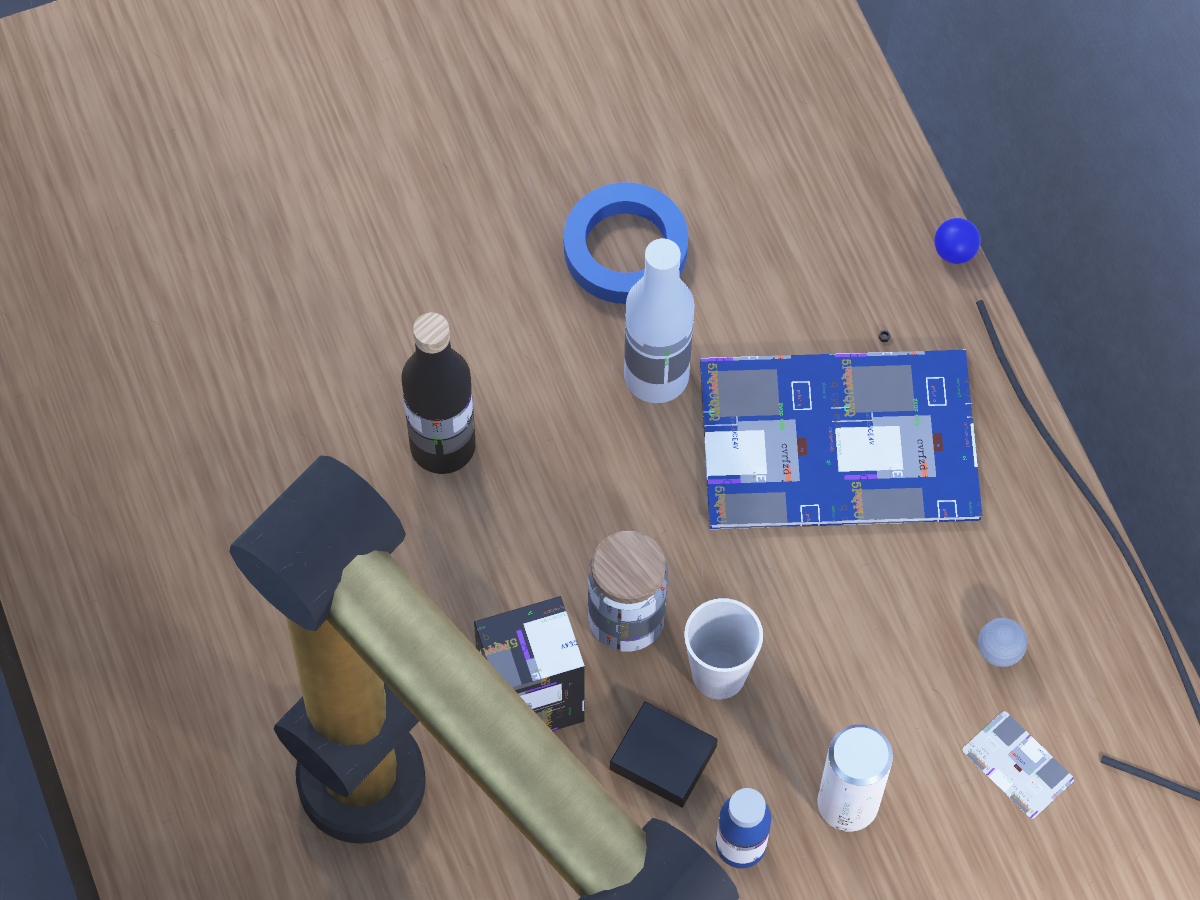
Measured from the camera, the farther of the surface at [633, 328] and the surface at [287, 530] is the surface at [633, 328].
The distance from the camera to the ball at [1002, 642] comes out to 2.6 m.
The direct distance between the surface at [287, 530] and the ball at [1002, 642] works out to 0.8 m.
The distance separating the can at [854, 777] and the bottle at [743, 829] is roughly 0.1 m.
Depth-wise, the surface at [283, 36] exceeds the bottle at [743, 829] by 0.4 m.
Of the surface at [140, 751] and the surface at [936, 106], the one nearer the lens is the surface at [140, 751].
